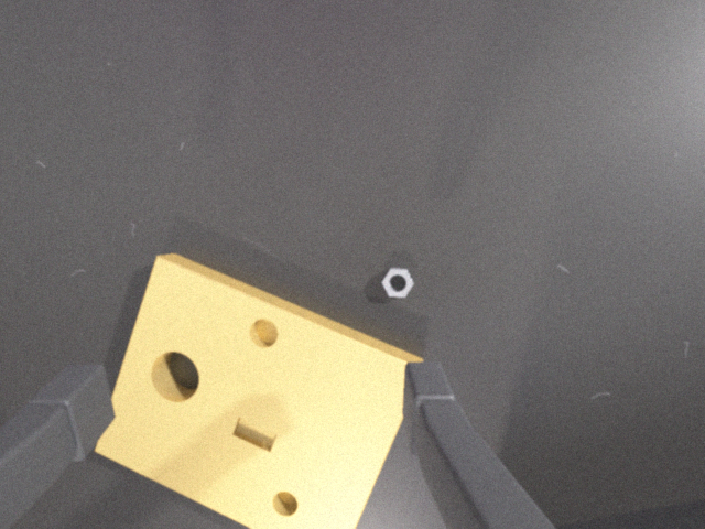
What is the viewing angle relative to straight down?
10 degrees
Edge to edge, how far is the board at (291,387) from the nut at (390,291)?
18 millimeters
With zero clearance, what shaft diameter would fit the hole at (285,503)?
10 millimeters
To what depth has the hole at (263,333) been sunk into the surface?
6 millimeters
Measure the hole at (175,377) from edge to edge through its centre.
20 millimeters
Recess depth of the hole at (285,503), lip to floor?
7 millimeters
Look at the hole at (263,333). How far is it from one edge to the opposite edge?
11 millimeters
